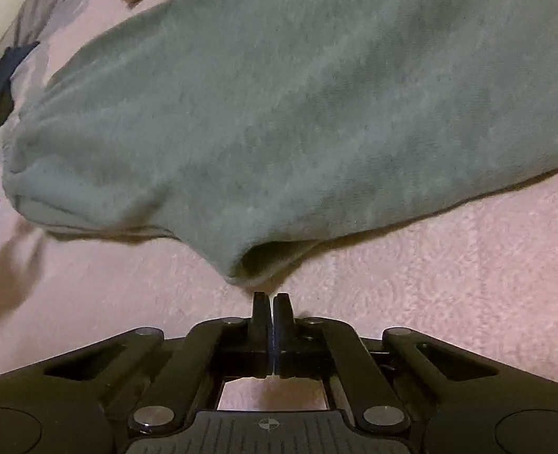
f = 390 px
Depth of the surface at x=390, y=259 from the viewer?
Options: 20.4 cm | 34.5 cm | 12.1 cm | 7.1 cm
20.4 cm
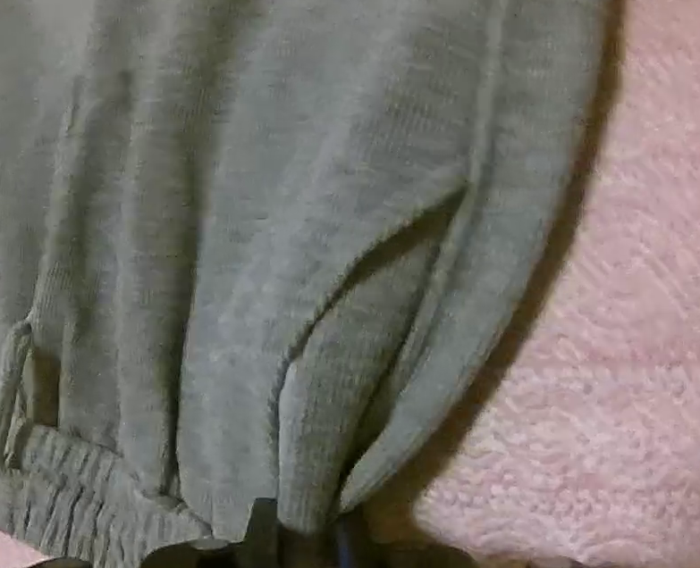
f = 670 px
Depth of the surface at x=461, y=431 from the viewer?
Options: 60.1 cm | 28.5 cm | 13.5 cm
13.5 cm
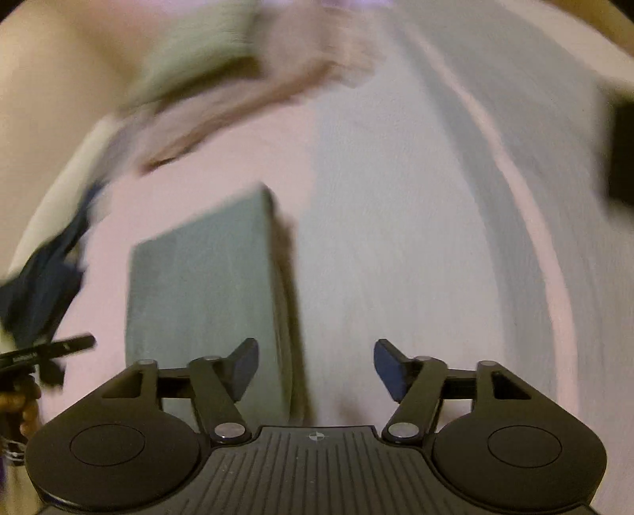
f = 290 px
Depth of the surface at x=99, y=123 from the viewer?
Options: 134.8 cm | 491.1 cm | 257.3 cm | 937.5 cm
134.8 cm
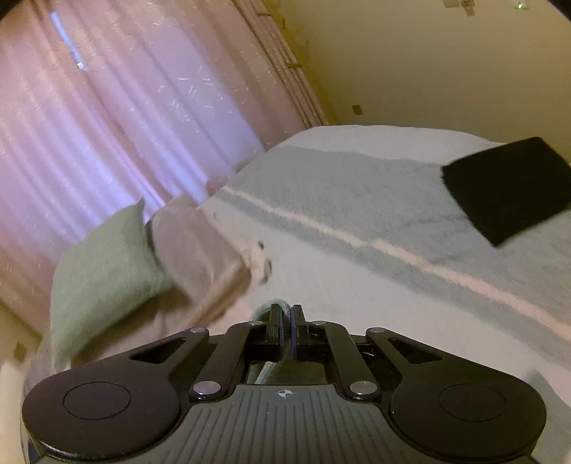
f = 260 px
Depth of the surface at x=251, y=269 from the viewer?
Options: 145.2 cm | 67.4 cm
67.4 cm
